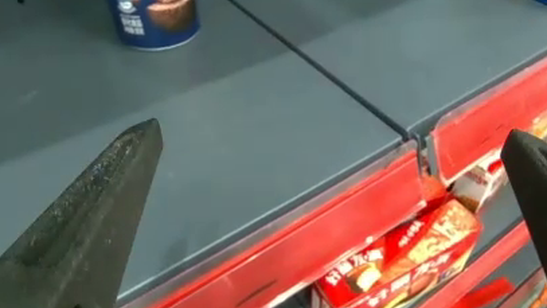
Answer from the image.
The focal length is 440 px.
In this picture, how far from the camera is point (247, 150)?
It's roughly 25.4 cm from the lens.
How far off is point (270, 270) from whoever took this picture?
It's about 22.8 cm away.
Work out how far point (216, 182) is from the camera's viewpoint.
23.9 cm, roughly.
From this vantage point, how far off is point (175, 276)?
I'd estimate 20.2 cm.
